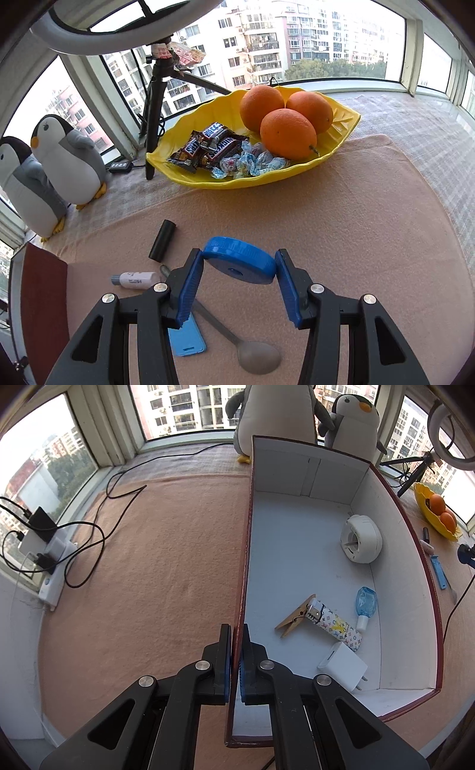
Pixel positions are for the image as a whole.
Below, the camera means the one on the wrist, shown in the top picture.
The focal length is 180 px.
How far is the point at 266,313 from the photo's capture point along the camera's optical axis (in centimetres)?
15.0

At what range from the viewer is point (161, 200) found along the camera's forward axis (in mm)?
253

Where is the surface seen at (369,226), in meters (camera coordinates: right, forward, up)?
(0.150, 0.169, -0.023)

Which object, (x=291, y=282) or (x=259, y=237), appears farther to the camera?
(x=259, y=237)

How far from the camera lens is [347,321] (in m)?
0.060

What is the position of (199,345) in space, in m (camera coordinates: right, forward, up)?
(-0.038, 0.137, -0.135)

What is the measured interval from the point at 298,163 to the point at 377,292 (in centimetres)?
17.7

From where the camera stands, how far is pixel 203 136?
0.244 metres

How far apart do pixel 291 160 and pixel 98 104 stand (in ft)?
1.110

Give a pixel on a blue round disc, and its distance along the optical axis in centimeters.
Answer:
(239,260), 9.5 centimeters

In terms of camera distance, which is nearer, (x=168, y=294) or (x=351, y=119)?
(x=168, y=294)

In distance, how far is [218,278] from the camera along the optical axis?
17.7 centimetres

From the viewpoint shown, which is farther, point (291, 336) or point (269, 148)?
point (269, 148)

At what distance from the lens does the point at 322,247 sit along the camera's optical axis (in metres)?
0.172

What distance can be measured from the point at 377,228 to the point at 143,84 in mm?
439

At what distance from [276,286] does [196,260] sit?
99mm

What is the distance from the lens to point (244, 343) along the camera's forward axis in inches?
5.28

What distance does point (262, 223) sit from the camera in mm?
201
